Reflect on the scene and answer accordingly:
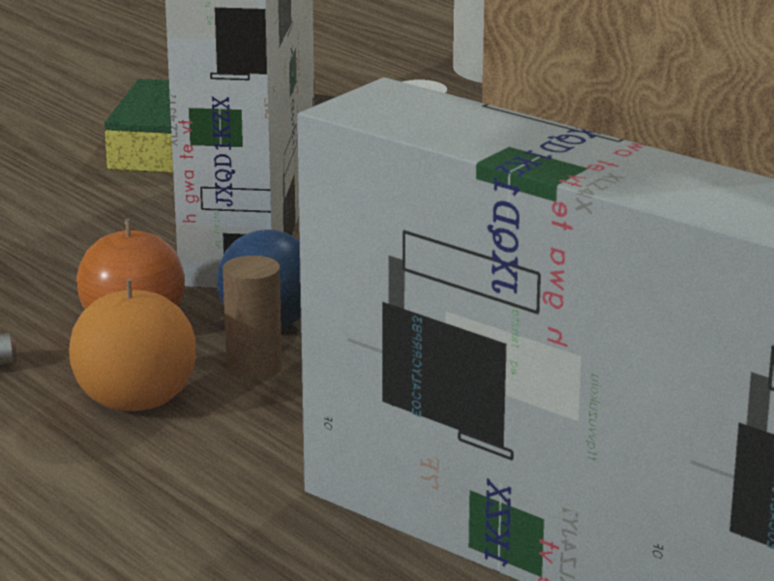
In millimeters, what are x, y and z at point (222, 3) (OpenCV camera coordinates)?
(-92, -159, 1132)

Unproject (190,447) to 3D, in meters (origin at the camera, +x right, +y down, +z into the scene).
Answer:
(-0.100, 0.080, 1.034)

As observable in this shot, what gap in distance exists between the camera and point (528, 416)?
2.905 ft

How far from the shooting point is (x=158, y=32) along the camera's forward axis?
165.0cm

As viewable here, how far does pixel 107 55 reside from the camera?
159.7 cm

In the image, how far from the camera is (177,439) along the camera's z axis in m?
1.042

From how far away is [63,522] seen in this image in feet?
3.180

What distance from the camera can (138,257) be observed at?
1.124m

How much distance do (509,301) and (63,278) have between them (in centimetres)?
42.7

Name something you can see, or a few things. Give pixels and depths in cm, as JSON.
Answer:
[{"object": "cylinder", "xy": [253, 317], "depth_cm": 108.5}]

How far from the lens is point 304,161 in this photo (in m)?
0.919

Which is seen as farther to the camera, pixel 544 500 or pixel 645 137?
pixel 645 137

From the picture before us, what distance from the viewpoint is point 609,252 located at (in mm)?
828

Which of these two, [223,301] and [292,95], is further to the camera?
[292,95]

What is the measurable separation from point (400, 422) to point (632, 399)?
0.435 feet

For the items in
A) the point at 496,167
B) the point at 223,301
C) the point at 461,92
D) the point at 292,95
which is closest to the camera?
the point at 496,167

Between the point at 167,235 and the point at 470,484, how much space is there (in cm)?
41.5

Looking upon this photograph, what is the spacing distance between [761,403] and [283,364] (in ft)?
1.225
